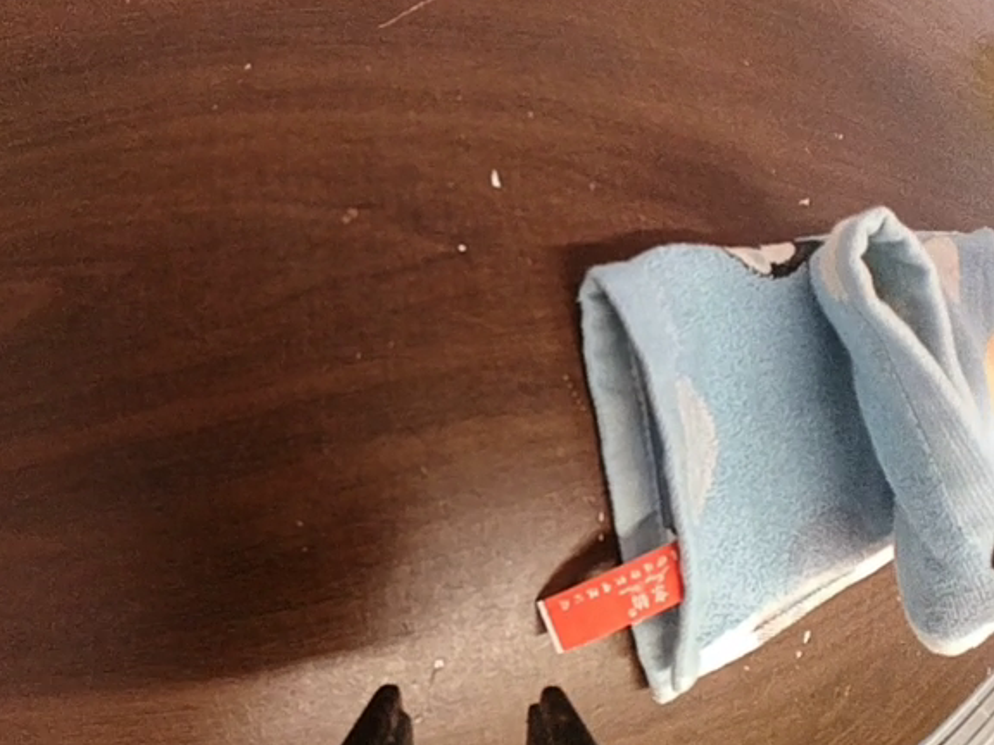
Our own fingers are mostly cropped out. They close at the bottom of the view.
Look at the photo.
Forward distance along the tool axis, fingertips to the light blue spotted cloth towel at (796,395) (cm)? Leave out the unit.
8.6
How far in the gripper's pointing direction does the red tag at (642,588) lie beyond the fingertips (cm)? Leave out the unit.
4.8
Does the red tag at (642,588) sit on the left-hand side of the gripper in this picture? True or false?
false
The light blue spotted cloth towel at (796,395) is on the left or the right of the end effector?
right
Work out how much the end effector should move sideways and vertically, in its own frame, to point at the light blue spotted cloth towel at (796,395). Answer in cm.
10.1 to the right, 2.5 up
